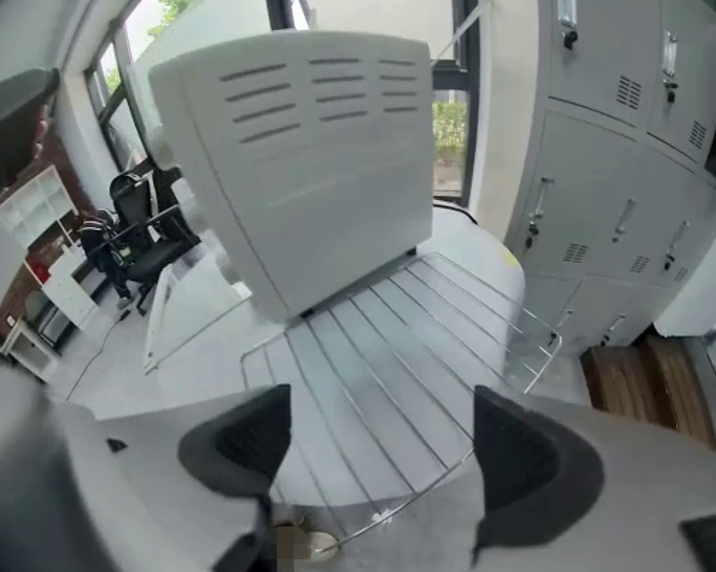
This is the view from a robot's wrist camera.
When you look at this photo, can you tell me which of the two, pixel (510, 216) or pixel (465, 405), is positioned farther away from the camera that took it?
pixel (510, 216)

What's the camera's distance to the white toaster oven located at (310, 154)?
15.9 cm

Depth check: is pixel (455, 234) in front of pixel (306, 294) from the camera's point of view?
no

Depth reading at pixel (408, 203)?
24.8 cm

How far does the camera sit from pixel (553, 210)?
38.8 cm

Not the pixel distance, the real one: how far is the white toaster oven located at (310, 154) from pixel (510, 216)?
51.7 cm

Camera-to-pixel (455, 351) range?
20.7 cm

Could you tell me how far apart pixel (408, 203) and pixel (553, 210) really are?
44.6 cm

